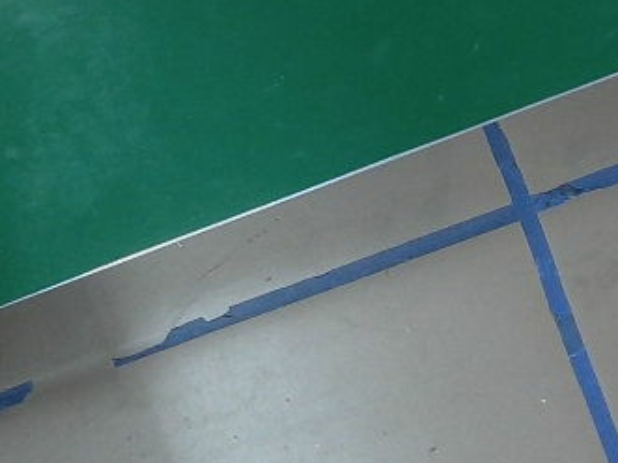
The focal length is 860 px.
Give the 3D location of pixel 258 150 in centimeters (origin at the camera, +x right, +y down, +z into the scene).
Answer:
(-2.4, -3.9, 41.2)

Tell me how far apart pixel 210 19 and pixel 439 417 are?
9.84 inches

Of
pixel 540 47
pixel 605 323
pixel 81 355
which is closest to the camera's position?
pixel 540 47

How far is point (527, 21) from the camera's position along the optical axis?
388 millimetres

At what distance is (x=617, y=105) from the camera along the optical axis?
45.5 centimetres

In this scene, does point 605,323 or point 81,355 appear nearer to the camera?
point 605,323

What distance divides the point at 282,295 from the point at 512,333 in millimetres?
130

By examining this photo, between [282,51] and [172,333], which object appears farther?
[172,333]

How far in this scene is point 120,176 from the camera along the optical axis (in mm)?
423

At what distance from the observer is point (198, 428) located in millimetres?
508

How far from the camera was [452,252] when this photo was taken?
0.476 meters

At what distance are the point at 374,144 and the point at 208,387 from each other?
18.7cm

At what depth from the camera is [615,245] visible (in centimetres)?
46.3

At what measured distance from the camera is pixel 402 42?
398 mm

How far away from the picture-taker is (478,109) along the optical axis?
1.295ft

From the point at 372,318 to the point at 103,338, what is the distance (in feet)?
0.516

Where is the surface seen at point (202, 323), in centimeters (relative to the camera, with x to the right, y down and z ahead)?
(-6.1, 5.3, 50.1)

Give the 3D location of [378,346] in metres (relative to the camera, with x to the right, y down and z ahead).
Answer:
(0.039, 0.065, 0.487)

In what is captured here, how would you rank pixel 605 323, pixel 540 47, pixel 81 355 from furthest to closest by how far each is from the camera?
pixel 81 355 → pixel 605 323 → pixel 540 47

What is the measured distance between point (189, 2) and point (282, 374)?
0.699 feet

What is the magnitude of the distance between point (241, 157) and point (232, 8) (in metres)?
0.071

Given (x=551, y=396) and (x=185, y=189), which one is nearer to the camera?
(x=185, y=189)

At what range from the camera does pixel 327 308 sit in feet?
1.606
